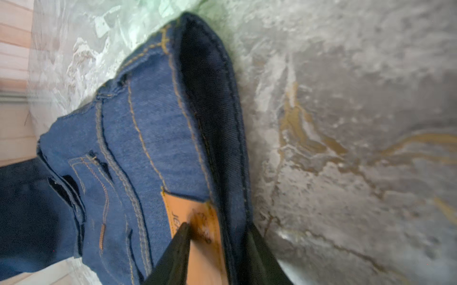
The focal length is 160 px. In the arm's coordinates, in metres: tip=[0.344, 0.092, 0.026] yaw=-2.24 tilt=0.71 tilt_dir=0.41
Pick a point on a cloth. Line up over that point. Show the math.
Cloth: pixel (156, 137)
Spot straight below the gripper: (215, 230)
Offset right in the image ~ -0.033 m
Offset up in the image ~ 0.052 m
Image right, in the arm's axes = (cos(yaw), sin(yaw)) = (cos(-2.24), sin(-2.24)) = (-0.620, -0.784)
Image up, in the arm's axes = (-sin(yaw), cos(yaw)) = (0.784, -0.620)
Move = offset right * image right + offset up * image up = -0.033 * (-0.620, -0.784) + 0.052 * (0.784, -0.620) = (0.061, -0.006) m
Target = tip + move = (0.344, 0.092) + (0.061, -0.006) = (0.405, 0.086) m
Length of the move = sqrt(0.061**2 + (-0.006)**2) = 0.061 m
Lined up already (within 0.02 m)? 0.061 >= 0.02, so no
